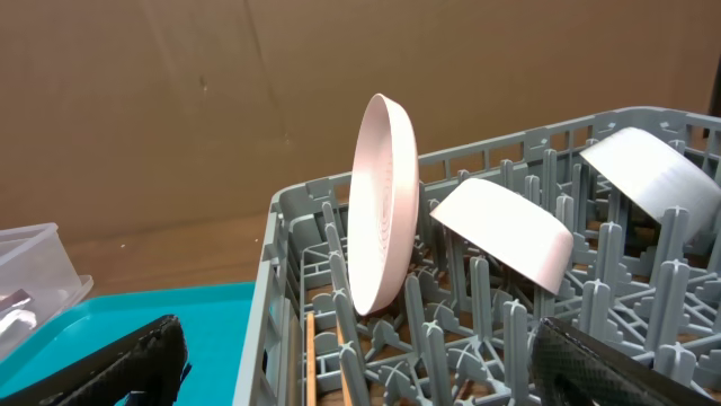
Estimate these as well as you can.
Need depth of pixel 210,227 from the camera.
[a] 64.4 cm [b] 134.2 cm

a

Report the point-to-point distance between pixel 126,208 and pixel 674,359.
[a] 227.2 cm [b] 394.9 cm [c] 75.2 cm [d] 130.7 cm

c

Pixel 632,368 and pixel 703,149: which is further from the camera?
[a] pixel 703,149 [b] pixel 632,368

a

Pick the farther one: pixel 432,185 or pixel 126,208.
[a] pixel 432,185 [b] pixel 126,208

b

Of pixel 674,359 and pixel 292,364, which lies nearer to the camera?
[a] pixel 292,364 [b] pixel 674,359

b

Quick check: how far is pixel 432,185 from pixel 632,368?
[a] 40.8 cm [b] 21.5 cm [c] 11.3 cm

a

